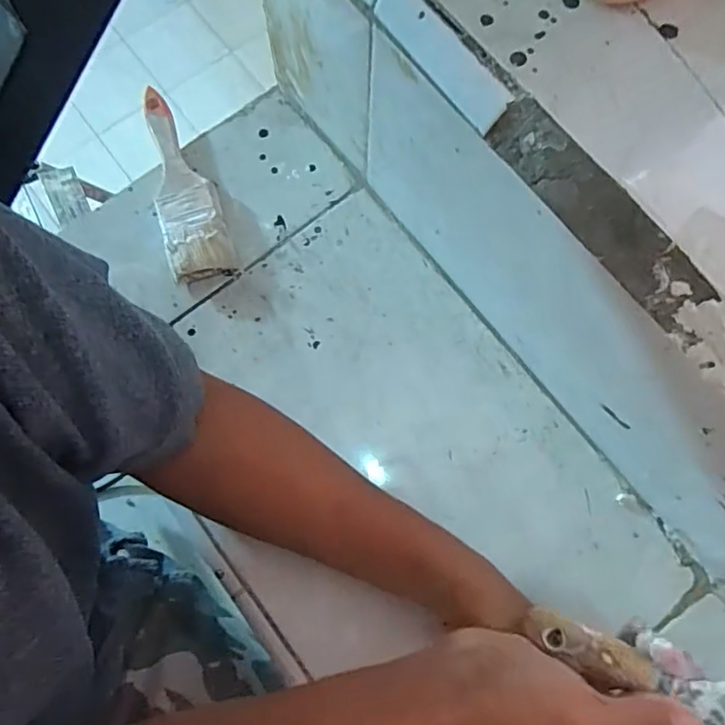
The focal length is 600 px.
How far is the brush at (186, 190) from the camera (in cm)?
49.7
